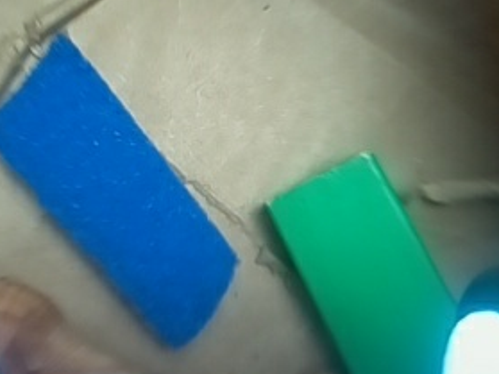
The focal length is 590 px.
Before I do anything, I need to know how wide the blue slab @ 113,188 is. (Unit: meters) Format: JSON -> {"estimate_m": 0.029}
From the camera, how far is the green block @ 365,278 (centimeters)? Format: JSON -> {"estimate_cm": 14.1}
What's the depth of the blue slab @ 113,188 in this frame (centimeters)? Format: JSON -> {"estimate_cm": 13.6}
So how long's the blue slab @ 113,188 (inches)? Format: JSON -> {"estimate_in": 2.8}
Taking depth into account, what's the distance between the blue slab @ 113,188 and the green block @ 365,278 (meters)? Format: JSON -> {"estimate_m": 0.064}
